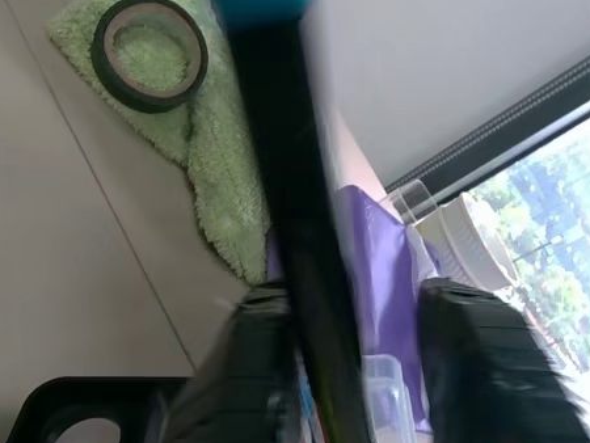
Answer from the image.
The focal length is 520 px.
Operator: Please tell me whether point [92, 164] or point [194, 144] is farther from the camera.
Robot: point [194, 144]
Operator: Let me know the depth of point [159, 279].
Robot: approximately 213 millimetres
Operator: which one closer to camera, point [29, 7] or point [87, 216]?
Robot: point [87, 216]
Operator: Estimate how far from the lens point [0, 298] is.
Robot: approximately 153 millimetres
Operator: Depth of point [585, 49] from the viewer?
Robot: approximately 694 millimetres
